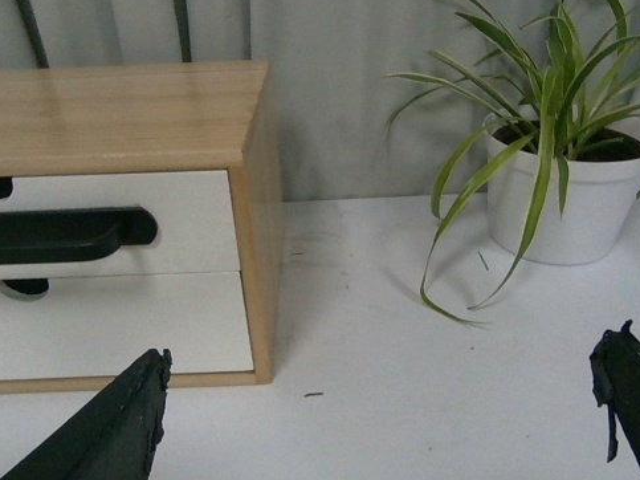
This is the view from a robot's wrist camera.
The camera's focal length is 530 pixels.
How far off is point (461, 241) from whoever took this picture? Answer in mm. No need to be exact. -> 633 millimeters
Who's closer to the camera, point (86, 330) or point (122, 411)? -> point (122, 411)
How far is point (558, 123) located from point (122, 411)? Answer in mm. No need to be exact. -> 540 millimeters
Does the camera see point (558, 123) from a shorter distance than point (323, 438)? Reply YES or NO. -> NO
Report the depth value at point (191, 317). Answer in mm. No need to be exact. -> 406 millimeters
